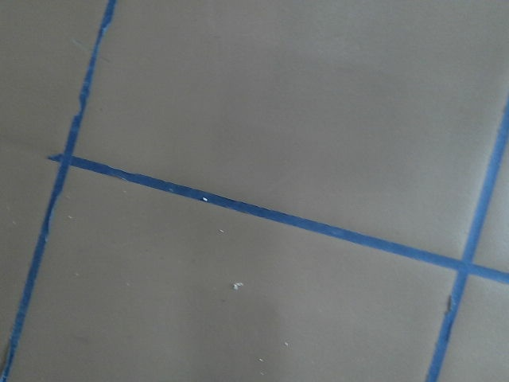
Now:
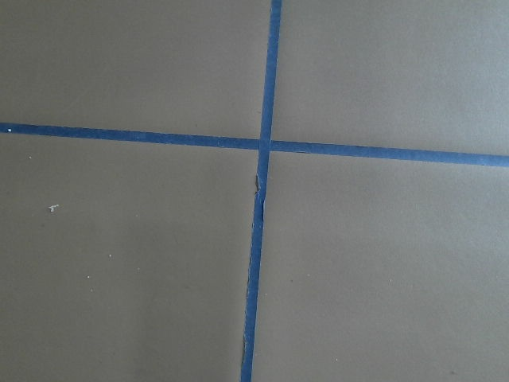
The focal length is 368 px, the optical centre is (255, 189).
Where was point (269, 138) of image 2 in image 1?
[470, 261]
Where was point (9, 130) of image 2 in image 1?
[204, 199]
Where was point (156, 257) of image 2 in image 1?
[333, 355]
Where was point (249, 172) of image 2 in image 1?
[443, 291]
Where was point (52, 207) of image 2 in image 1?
[235, 284]
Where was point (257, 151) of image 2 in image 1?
[455, 272]
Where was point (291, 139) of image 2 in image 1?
[493, 267]
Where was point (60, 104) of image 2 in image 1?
[260, 183]
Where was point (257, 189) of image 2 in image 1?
[448, 310]
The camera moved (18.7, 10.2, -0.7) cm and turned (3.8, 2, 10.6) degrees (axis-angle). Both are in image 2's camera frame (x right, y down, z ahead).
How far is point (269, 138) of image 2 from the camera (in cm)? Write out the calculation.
Match in image 1: (470, 261)
Lens distortion: small
Without the rotation = (470, 261) rotated by (-3.8, -2, -10.6) degrees = (467, 245)
Parallax in x = 467 − 269 = 198 px
Pixels from centre = 467 − 255 = 212 px
Depth = (focal length × move right − pixels from centre × move ahead) / parallax = (368 × 18.7 − 212 × (-0.7)) / 198 = (6881.6 − (-148.4)) / 198 = 7030 / 198 = 35.5 cm
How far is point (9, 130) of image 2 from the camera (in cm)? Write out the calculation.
Match in image 1: (204, 199)
Lens distortion: small
Without the rotation = (204, 199) rotated by (-3.8, -2, -10.6) degrees = (196, 234)
Parallax in x = 196 − 9 = 187 px
Pixels from centre = 196 − 255 = -59 px
Depth = (focal length × move right − pixels from centre × move ahead) / parallax = (368 × 18.7 − (-59) × (-0.7)) / 187 = (6881.6 − 41.3) / 187 = 6840.3 / 187 = 36.6 cm
